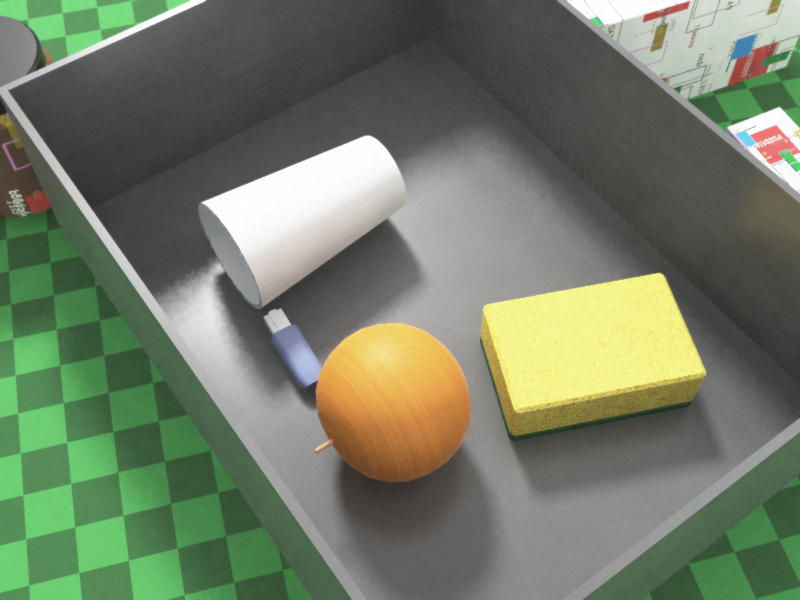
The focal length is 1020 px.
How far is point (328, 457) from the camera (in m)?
0.566
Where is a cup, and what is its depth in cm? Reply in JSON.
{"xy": [301, 216], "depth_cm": 58.2}
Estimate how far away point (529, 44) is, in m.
0.645
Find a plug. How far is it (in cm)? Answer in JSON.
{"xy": [294, 350], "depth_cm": 58.9}
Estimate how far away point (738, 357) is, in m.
0.600
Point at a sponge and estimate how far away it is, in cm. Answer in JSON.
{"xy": [589, 356], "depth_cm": 55.8}
